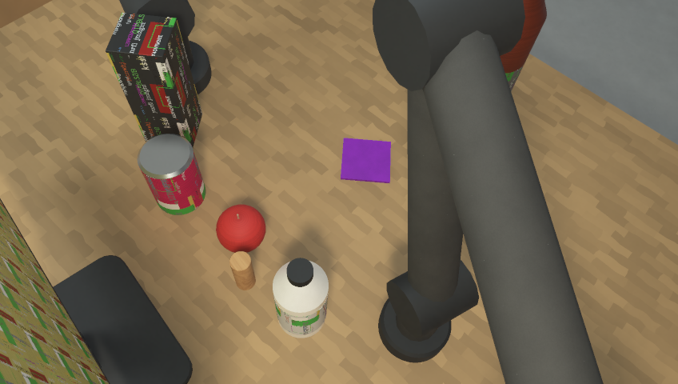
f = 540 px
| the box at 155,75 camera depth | 719 mm. |
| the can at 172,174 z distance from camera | 712 mm. |
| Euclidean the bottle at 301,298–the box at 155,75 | 356 mm. |
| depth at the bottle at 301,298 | 617 mm. |
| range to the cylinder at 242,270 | 689 mm. |
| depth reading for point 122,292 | 730 mm. |
